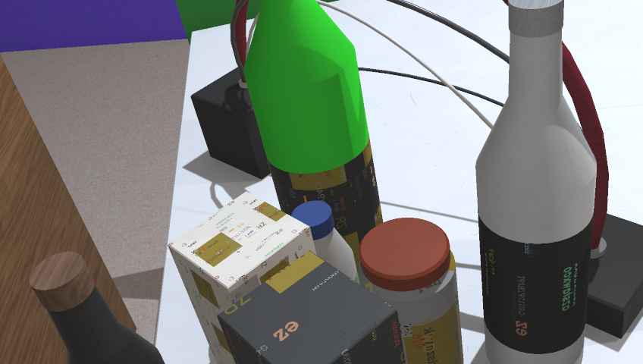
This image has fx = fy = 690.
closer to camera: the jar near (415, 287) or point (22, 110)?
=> the jar near (415, 287)
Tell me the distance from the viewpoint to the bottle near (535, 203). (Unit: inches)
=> 16.6 inches
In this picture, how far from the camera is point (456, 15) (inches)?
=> 42.9 inches
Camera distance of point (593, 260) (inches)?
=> 22.7 inches
